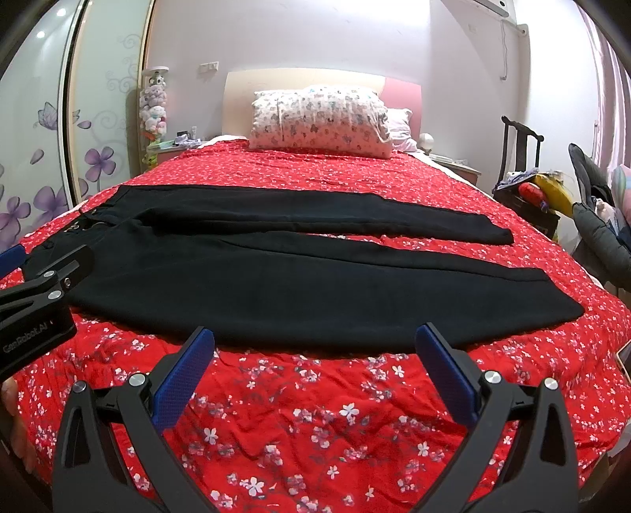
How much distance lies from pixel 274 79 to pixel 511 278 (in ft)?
5.890

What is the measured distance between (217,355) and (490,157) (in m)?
2.322

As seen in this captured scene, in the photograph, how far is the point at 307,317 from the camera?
0.633ft

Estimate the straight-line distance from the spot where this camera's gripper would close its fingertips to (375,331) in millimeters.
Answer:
68

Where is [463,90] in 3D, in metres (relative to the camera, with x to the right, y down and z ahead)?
(1.200, -1.353, 1.351)

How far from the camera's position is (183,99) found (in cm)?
145.7

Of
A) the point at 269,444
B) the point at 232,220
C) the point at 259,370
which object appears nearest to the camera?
the point at 269,444

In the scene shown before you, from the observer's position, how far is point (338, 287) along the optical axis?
232mm

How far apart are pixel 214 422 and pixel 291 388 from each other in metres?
0.048

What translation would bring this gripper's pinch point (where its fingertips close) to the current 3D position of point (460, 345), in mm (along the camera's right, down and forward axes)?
(112, 33, 28)

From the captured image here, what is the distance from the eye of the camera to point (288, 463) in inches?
3.47

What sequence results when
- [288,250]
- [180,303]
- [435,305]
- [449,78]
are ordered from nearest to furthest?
[180,303], [435,305], [288,250], [449,78]

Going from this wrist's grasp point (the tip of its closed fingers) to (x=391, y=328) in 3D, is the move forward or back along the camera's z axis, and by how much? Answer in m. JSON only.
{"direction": "forward", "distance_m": 0.053}

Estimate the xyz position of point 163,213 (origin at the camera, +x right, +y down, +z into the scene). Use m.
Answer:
(-0.228, -0.065, 0.310)

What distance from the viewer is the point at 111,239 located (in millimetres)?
257

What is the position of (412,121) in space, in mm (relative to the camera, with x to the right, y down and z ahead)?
(691, -971, 1451)

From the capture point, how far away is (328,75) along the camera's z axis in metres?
1.370

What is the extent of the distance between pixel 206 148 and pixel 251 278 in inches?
46.26

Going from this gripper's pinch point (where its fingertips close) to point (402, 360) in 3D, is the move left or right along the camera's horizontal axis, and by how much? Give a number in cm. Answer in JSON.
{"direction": "right", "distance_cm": 6.0}

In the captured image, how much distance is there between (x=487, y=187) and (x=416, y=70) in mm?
1155

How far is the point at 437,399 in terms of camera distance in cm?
11.6

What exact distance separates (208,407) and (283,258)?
0.607 feet

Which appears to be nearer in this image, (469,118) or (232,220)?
(232,220)

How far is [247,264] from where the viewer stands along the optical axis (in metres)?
0.254

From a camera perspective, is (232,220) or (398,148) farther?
(398,148)

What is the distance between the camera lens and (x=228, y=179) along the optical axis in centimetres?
61.8

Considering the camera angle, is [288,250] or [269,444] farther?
[288,250]
